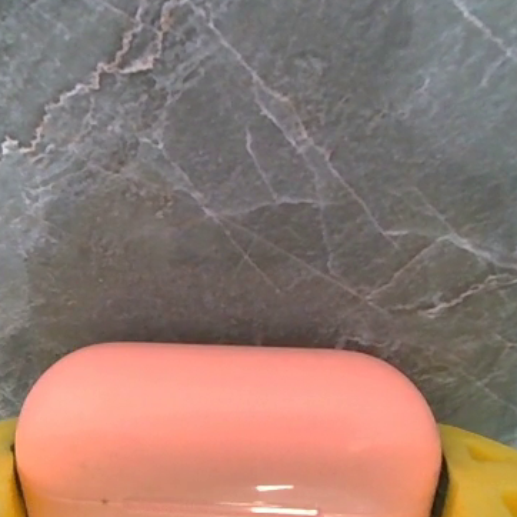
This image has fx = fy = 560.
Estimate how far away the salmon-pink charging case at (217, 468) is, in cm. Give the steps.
True size ≈ 5.5 cm
Opposite edges: (17, 468), (439, 468)
Size in the image = 439 - 17 = 422 px
Depth = focal length · true size / size in the image = 560 · 5.5 / 422 = 7.3 cm
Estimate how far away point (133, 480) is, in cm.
7.3
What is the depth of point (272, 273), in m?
0.082
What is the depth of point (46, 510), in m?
0.064
